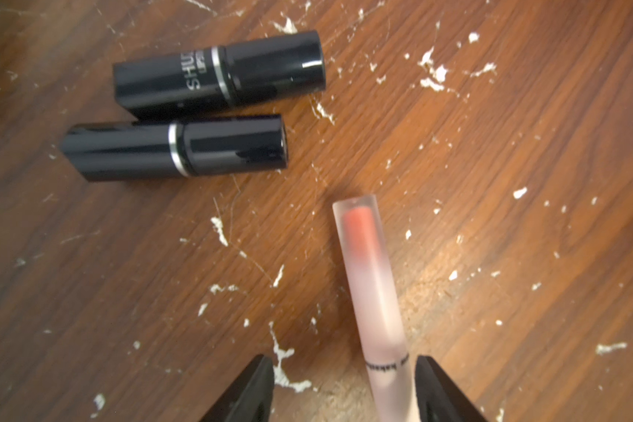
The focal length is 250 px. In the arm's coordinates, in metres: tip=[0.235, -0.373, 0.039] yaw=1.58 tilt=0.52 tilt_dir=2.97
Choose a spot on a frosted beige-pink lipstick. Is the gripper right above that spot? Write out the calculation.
Frosted beige-pink lipstick: pixel (374, 298)
Going straight down, the gripper lands at: (337, 339)
Error right in the picture ≈ 0.013 m
Error up in the picture ≈ 0.022 m
Picture right, in the arm's axes = (cos(yaw), sin(yaw)) = (cos(1.58), sin(1.58)) = (-0.009, 1.000)
Picture up, in the arm's axes = (-sin(yaw), cos(yaw)) = (-1.000, -0.009)
Move = error right × picture right + error up × picture up = 0.013 × (-0.009, 1.000) + 0.022 × (-1.000, -0.009) = (-0.022, 0.013) m
Target = tip + move = (0.235, -0.373) + (-0.022, 0.013) = (0.213, -0.360) m
Distance to move = √((-0.022)² + 0.013²) = 0.026 m
Lined up (within 0.02 m)? 0.026 ≥ 0.02, so no
